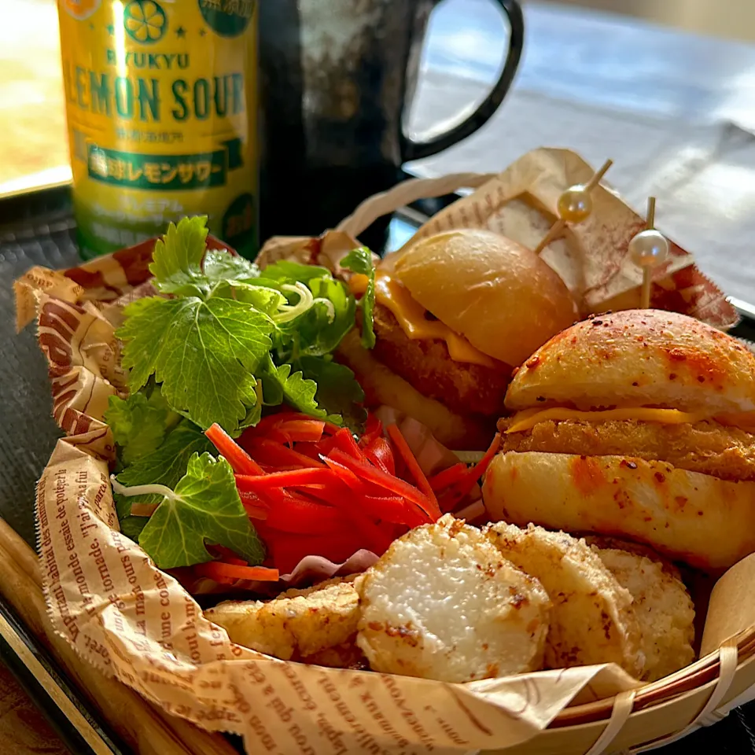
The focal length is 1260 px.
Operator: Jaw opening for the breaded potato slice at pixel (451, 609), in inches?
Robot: The estimated width of the breaded potato slice at pixel (451, 609) is 1.8 inches.
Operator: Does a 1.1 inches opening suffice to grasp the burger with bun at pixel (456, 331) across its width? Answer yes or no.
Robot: no
